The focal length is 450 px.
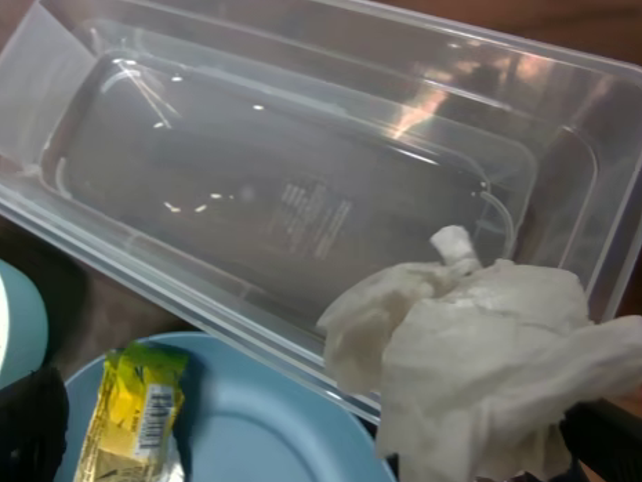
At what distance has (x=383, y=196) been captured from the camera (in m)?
0.26

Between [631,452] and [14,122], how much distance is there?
0.35 m

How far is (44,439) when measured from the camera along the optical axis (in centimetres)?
8.2

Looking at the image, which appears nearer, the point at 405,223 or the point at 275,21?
the point at 405,223

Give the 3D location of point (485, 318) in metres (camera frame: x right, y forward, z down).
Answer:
(0.030, 0.084, 0.014)

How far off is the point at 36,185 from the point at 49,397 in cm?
26.9

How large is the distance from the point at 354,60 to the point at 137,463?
25.3 centimetres

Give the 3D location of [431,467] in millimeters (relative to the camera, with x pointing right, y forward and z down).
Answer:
(18, 76, 38)

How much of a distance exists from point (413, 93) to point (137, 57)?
194 mm

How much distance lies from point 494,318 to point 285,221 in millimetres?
188

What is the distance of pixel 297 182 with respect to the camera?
26.8 cm

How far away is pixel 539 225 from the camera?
0.793 ft

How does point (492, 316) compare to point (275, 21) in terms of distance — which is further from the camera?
point (275, 21)

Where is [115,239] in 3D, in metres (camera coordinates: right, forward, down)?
(-0.132, 0.276, -0.001)

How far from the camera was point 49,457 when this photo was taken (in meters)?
0.08

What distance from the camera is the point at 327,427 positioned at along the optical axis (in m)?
0.21

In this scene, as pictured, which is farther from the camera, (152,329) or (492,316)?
(152,329)

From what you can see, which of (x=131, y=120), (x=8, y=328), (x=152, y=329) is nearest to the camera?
(x=8, y=328)

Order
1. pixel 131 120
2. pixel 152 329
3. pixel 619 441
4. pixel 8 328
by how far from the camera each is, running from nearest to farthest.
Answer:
pixel 619 441, pixel 8 328, pixel 152 329, pixel 131 120

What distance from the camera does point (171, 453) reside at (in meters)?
0.22

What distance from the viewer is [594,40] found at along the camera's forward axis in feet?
0.87

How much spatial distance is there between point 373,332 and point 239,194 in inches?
7.54

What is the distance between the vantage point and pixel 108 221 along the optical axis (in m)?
0.28
